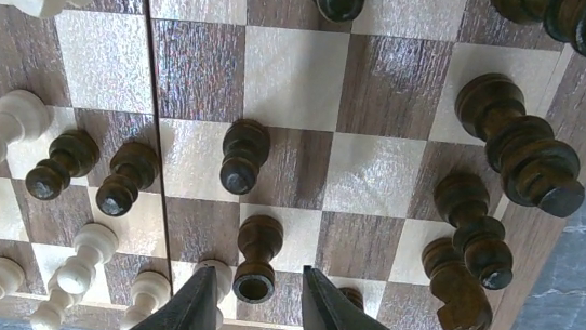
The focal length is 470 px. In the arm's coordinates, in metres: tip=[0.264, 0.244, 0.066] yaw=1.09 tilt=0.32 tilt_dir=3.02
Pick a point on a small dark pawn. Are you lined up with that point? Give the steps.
Small dark pawn: at (262, 228)
Where the gripper would land: (259, 273)
Gap right in the picture ≈ -0.001 m
Gap up in the picture ≈ 0.005 m
Picture right, in the arm's axes = (cos(yaw), sin(yaw)) = (cos(1.09), sin(1.09)) = (0.462, 0.887)
Picture up, in the arm's axes = (-sin(yaw), cos(yaw)) = (-0.887, 0.462)
Move = gap right × picture right + gap up × picture up = -0.001 × (0.462, 0.887) + 0.005 × (-0.887, 0.462) = (-0.005, 0.001) m
Goal = tip + move = (0.264, 0.244) + (-0.005, 0.001) = (0.259, 0.245) m
Distance to move = √((-0.005)² + 0.001²) = 0.005 m
Lined up (within 0.02 m)? 0.005 < 0.02, so yes
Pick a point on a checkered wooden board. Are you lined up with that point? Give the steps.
Checkered wooden board: at (204, 49)
Where the gripper would land: (259, 273)
Gap right in the picture ≈ -0.019 m
Gap up in the picture ≈ 0.064 m
Picture right, in the arm's axes = (cos(yaw), sin(yaw)) = (cos(1.09), sin(1.09)) = (0.462, 0.887)
Picture up, in the arm's axes = (-sin(yaw), cos(yaw)) = (-0.887, 0.462)
Move = gap right × picture right + gap up × picture up = -0.019 × (0.462, 0.887) + 0.064 × (-0.887, 0.462) = (-0.066, 0.013) m
Goal = tip + move = (0.264, 0.244) + (-0.066, 0.013) = (0.198, 0.257) m
Distance to move = √((-0.066)² + 0.013²) = 0.067 m
Lined up (within 0.02 m)? 0.067 ≥ 0.02, so no
